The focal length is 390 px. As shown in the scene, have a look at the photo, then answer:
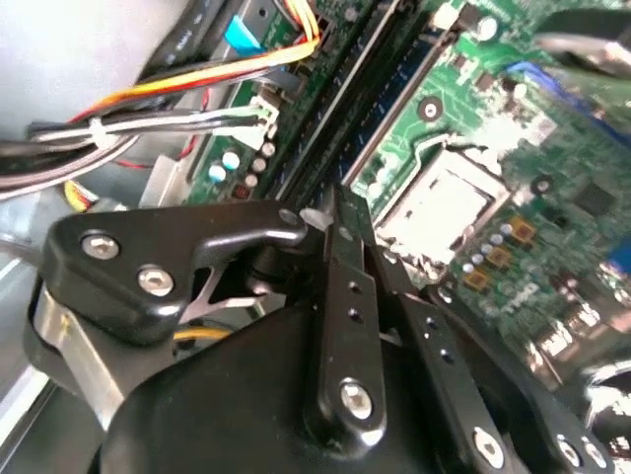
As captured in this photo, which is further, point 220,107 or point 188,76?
point 220,107

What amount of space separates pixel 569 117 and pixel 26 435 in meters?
0.31

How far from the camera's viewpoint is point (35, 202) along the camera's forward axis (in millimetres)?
156

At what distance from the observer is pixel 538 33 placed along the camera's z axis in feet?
0.46

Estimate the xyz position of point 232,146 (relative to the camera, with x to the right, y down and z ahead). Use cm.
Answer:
(-3.9, -4.1, 18.5)

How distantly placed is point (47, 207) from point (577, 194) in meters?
0.26

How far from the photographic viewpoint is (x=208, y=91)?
18.0cm

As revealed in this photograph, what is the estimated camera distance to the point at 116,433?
0.180ft

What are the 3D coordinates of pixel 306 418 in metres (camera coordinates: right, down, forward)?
(-0.001, 0.031, 0.066)

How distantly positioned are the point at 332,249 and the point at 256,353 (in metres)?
0.04

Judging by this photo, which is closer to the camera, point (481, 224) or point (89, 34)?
point (89, 34)

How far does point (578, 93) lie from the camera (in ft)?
0.51

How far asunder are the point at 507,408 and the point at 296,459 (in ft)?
0.20

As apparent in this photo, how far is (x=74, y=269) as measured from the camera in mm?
69

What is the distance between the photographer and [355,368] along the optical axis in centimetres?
7.1

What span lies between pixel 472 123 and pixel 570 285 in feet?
0.40

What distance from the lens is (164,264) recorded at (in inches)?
3.11

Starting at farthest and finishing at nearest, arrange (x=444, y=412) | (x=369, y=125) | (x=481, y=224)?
1. (x=481, y=224)
2. (x=369, y=125)
3. (x=444, y=412)

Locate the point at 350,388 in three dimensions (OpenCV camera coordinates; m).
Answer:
(0.006, 0.027, 0.067)

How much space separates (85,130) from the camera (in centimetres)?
12.6

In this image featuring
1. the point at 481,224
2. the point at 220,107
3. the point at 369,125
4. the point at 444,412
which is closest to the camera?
the point at 444,412

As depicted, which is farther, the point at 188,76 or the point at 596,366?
the point at 596,366

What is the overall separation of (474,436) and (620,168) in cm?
19.5
